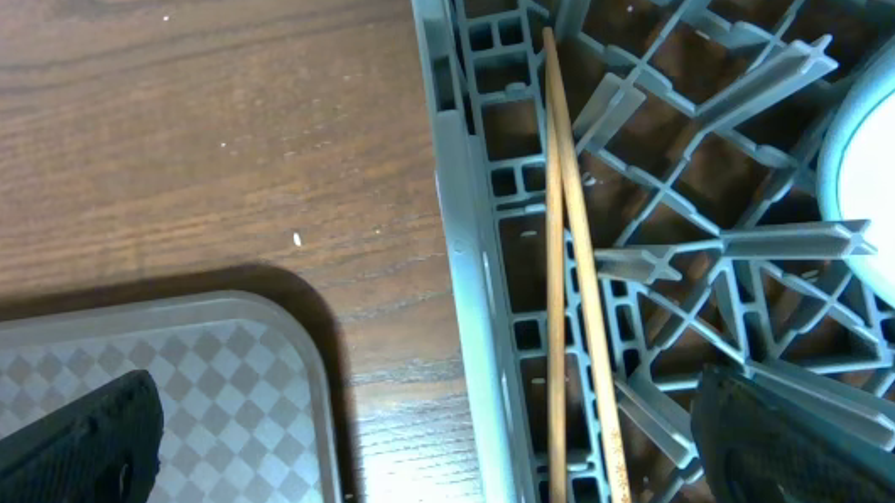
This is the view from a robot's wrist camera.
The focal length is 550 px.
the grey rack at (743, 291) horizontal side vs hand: right
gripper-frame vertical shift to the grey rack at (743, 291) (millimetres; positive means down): 52
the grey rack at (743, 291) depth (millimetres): 227
